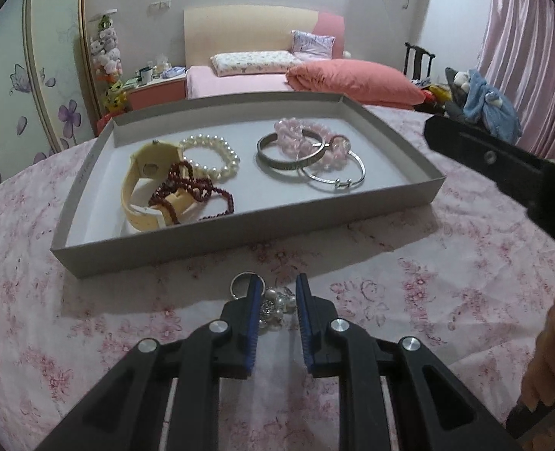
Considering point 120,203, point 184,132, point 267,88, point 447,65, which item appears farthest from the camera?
point 447,65

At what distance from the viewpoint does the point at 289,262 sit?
151mm

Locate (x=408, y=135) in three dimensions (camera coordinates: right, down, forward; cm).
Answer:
(20.5, -14.1, 30.8)

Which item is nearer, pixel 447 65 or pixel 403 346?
pixel 403 346

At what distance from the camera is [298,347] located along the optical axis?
11.6cm

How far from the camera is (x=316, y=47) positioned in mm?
1628

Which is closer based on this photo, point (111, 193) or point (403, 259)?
point (403, 259)

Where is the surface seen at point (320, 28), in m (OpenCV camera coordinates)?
(0.391, -1.807, 1.562)

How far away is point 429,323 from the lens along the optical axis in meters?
0.124

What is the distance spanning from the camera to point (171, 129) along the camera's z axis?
252 mm

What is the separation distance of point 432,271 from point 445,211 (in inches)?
3.45

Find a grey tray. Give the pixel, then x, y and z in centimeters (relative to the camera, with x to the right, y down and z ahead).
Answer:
(241, 239), at (-2.3, 0.9, 14.8)

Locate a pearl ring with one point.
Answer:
(276, 304)

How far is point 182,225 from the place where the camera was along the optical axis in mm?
120

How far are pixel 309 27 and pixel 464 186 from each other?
85.48 inches

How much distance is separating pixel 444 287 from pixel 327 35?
7.796 ft

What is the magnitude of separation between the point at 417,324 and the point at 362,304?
0.042 meters

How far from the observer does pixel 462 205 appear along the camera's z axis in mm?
209

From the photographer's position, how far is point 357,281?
14.5 cm
